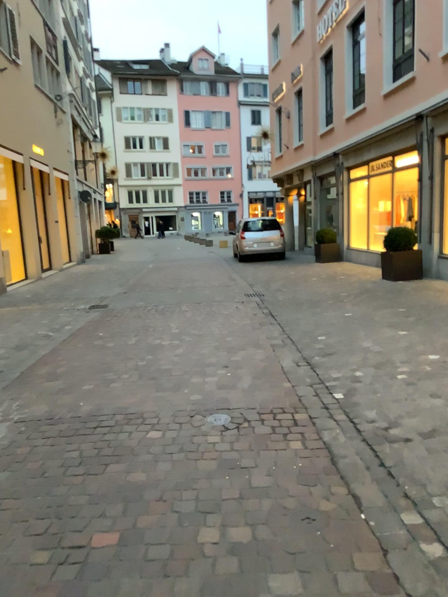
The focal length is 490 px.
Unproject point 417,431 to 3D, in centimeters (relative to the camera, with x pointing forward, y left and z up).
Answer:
(299, -118, -85)

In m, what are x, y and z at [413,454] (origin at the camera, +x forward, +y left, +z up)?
(2.71, -1.05, -0.90)

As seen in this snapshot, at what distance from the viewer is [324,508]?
227cm

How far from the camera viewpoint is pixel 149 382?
4.21 meters

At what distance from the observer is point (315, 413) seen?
11.2 ft

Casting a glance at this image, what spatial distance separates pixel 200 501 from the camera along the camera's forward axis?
93.0 inches

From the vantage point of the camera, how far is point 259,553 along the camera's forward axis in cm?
197

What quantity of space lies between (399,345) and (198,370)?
2.02 m

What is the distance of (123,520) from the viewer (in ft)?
7.33

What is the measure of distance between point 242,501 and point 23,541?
98cm

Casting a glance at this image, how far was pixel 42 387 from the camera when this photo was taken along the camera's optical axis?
4.23 meters

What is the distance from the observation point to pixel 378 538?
2.05 meters

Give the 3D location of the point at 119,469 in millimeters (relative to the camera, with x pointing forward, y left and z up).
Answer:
(2719, 574, -977)

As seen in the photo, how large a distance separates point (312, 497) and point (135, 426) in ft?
4.50

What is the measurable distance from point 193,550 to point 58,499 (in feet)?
2.70

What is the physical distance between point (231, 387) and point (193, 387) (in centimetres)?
31

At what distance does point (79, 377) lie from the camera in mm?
4398
